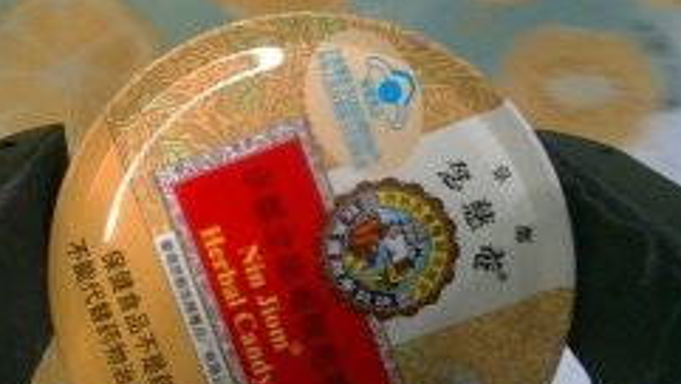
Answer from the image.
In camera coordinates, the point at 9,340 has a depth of 72 mm.
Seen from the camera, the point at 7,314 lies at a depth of 71 mm.
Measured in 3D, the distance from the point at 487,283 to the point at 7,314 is 60 mm.
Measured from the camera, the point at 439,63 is 77 mm away.
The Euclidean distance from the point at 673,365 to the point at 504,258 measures 22 mm.
